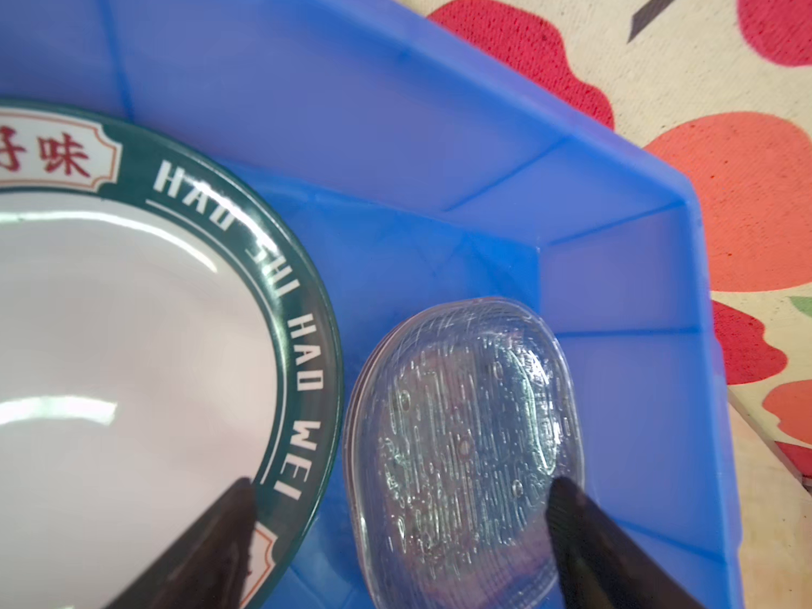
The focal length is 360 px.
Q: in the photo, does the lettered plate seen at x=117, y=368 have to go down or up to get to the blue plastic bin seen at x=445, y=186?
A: up
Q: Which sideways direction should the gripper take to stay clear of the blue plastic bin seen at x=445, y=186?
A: left
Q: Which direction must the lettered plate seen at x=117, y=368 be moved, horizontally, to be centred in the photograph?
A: right
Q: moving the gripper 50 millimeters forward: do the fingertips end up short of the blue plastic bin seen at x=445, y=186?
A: yes
